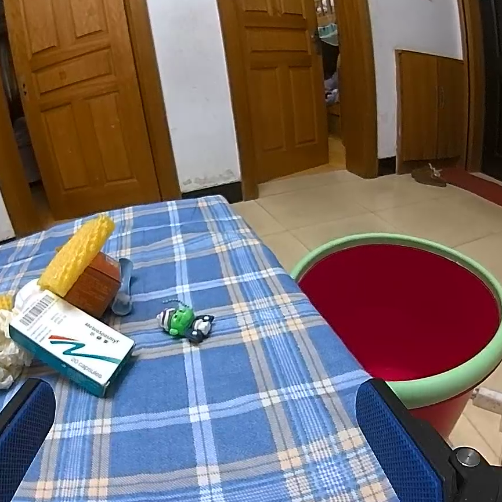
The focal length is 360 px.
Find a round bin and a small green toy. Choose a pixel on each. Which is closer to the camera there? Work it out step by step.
Round bin: at (424, 319), depth ≈ 41.5 cm
Small green toy: at (179, 321), depth ≈ 28.6 cm
Comparison: 28.6 < 41.5
Closer to the camera: small green toy
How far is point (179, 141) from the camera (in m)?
1.81
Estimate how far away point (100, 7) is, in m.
1.53
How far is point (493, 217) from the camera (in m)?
1.52
